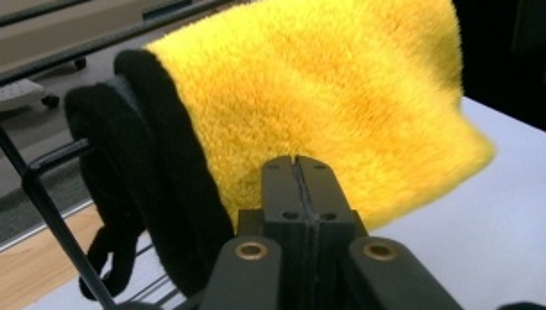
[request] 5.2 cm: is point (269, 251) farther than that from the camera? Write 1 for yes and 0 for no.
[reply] 1
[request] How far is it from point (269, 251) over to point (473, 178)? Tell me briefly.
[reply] A string stretched from point (269, 251) to point (473, 178) would measure 46.5 cm.
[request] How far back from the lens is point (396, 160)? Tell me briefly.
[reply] In camera coordinates, point (396, 160) has a depth of 15.2 cm.
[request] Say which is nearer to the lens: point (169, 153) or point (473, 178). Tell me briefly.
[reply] Of point (473, 178) and point (169, 153), the one nearer the lens is point (169, 153).
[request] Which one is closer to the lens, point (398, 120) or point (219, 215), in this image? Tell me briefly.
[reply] Between point (398, 120) and point (219, 215), the one that comes first in depth is point (219, 215).
